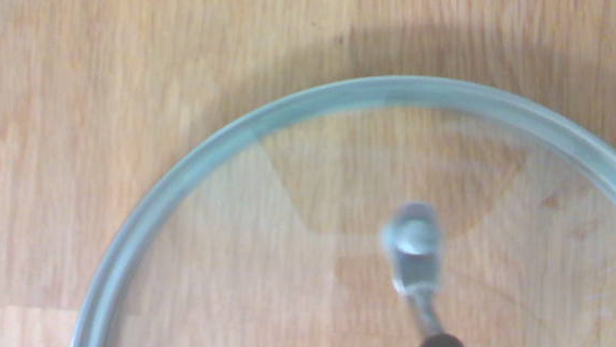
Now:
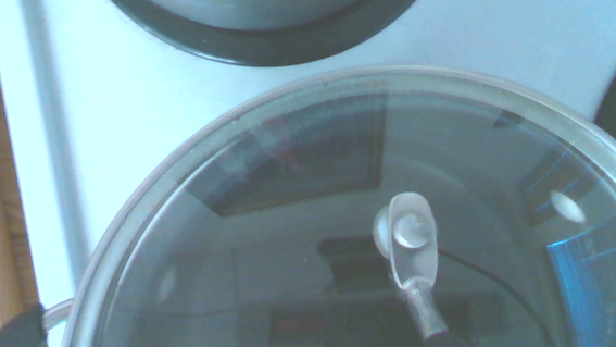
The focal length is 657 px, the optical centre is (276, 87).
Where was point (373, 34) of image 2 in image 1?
out of view
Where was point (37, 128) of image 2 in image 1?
out of view
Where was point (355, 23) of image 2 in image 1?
out of view
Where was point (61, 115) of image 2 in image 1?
out of view
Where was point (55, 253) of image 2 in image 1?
out of view
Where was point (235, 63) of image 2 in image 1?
out of view
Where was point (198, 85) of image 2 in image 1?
out of view
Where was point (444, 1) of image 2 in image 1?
out of view
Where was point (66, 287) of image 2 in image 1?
out of view
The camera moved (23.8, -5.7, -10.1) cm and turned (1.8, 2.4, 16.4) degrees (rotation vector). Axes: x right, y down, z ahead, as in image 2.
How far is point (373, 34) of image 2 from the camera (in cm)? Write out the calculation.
Same point in image 1: out of view, so can't triangulate
Depth by eye: about 30.8 cm
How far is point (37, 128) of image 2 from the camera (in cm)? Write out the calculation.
Same point in image 1: out of view, so can't triangulate
Depth by eye: about 30.2 cm
